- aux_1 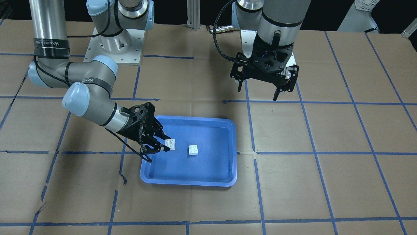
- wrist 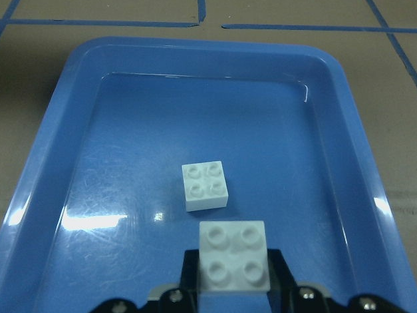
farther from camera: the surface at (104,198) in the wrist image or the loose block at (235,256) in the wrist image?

the surface at (104,198) in the wrist image

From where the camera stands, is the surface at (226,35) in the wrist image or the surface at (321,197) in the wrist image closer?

the surface at (321,197) in the wrist image

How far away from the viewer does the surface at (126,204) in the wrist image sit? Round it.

~0.24 m

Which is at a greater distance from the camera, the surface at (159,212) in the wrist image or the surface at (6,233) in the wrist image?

the surface at (159,212) in the wrist image

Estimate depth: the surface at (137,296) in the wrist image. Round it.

~0.21 m

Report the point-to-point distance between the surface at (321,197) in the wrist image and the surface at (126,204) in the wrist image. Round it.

~0.16 m

